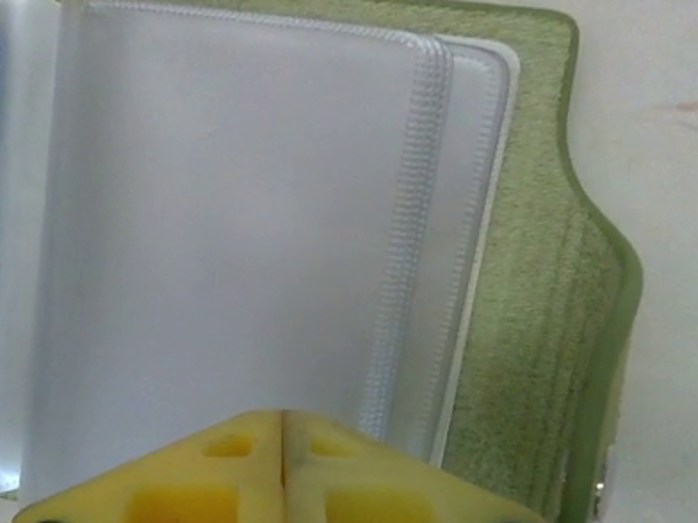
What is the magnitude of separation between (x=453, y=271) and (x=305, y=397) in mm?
32

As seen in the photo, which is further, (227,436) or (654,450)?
(654,450)

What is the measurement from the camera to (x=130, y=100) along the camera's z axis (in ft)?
0.373

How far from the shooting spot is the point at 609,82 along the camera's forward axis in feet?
0.338

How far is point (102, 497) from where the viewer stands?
69 millimetres

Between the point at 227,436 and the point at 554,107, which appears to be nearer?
the point at 227,436

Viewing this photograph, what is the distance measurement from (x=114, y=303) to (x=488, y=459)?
0.068m

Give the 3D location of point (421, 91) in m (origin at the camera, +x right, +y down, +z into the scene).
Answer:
(0.011, -0.026, 0.106)

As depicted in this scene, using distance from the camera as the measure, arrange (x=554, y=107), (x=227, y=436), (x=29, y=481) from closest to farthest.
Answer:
(x=227, y=436), (x=554, y=107), (x=29, y=481)

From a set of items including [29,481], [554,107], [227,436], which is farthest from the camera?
[29,481]

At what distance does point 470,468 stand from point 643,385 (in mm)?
29

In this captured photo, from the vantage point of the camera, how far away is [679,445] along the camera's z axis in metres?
0.112

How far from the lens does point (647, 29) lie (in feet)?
0.330

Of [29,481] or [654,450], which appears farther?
[29,481]

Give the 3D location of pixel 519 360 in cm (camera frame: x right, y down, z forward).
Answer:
(2.6, 1.5, 11.3)

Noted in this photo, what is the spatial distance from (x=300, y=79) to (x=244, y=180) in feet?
0.062

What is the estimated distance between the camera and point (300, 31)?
10.8 cm

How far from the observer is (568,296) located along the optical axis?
0.109 meters

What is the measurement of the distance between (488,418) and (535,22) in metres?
0.061

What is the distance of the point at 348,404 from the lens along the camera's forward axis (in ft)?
0.385

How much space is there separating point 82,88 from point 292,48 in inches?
1.52

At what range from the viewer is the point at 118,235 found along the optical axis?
12.0 centimetres

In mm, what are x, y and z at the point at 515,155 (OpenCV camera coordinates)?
(25, -16, 107)
